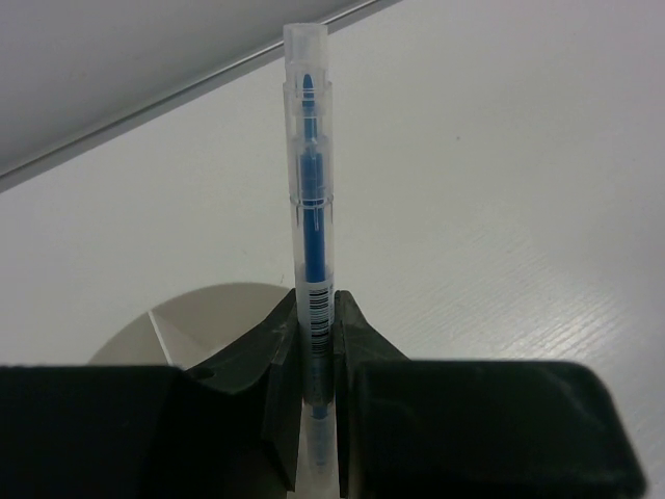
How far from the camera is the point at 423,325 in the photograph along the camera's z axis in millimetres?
253

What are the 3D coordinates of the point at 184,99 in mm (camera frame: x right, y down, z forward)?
(-151, -156, 404)

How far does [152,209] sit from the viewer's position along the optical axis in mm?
324

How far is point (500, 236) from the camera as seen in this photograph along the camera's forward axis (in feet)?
0.909

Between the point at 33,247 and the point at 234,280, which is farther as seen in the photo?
the point at 33,247

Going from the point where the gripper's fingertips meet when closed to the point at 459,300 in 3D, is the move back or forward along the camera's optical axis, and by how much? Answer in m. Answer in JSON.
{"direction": "forward", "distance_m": 0.109}

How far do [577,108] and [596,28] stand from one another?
0.353ft

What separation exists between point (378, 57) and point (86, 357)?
34.6 centimetres

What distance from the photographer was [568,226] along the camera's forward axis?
0.900 ft

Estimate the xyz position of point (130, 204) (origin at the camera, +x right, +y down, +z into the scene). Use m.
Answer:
(-0.167, -0.041, 0.329)

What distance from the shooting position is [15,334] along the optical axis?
283 millimetres

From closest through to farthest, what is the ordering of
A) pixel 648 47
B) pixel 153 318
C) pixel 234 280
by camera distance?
pixel 153 318
pixel 234 280
pixel 648 47

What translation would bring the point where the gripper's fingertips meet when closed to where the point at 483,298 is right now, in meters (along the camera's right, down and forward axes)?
(0.100, 0.012, 0.108)

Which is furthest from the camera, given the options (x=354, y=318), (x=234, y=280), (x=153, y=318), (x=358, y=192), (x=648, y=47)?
(x=648, y=47)

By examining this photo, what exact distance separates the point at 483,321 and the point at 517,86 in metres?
0.215

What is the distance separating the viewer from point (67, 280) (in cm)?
30.0

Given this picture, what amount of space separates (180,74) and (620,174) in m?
0.420

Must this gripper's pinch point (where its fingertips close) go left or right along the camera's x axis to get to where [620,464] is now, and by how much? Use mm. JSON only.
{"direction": "right", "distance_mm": 27}

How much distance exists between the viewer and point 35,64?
358 millimetres

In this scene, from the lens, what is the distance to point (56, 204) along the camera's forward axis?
0.339 meters

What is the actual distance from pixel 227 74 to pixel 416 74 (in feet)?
0.625

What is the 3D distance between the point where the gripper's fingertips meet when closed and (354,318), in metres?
0.039

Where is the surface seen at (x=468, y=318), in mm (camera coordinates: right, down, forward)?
(83, 40, 252)

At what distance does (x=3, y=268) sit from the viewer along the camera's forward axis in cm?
31.2

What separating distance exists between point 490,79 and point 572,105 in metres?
0.069

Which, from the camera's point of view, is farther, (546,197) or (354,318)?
(546,197)

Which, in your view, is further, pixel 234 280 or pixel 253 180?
pixel 253 180
